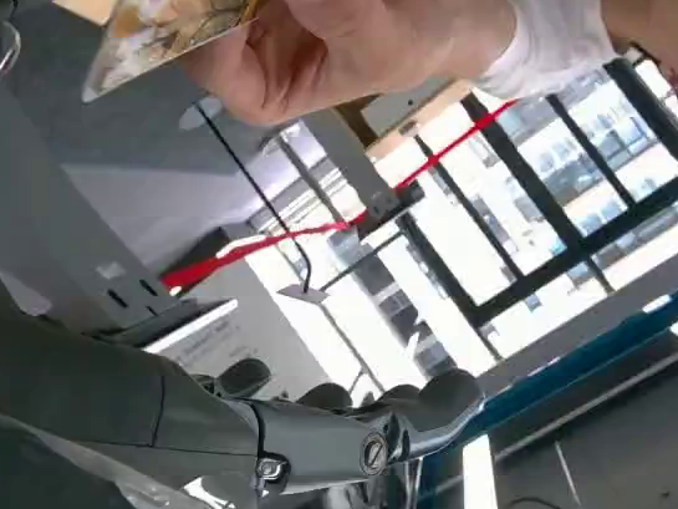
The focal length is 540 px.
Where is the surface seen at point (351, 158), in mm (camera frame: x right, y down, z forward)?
(73, -592, 3345)

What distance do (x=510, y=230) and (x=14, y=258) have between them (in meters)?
4.128

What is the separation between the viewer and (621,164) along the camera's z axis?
169.16 inches

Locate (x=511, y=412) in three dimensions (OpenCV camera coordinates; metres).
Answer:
(1.200, 1.101, 3.769)

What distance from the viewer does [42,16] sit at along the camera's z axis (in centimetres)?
157.4

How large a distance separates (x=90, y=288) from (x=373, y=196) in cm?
246.2

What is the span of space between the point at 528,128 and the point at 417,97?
7.958 feet

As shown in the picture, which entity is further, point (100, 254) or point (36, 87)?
point (36, 87)

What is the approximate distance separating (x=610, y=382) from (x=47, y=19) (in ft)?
11.830

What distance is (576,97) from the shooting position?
14.268 feet

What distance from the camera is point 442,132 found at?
14.456ft

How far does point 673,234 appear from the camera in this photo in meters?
4.235

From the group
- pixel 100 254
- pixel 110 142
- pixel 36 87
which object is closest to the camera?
pixel 100 254

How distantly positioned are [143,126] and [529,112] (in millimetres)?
3164

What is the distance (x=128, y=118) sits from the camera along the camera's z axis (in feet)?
7.951

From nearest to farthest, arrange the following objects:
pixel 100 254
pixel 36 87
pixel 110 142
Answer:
pixel 100 254
pixel 36 87
pixel 110 142

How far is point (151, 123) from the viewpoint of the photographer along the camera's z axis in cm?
259.4

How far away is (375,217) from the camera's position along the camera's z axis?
334.7cm

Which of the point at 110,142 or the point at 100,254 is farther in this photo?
the point at 110,142

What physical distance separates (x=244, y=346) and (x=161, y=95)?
285.8cm

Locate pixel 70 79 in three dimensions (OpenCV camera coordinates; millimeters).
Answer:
(-971, -634, 1905)

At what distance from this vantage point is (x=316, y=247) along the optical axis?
501.1cm

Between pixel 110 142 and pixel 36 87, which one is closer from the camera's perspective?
pixel 36 87
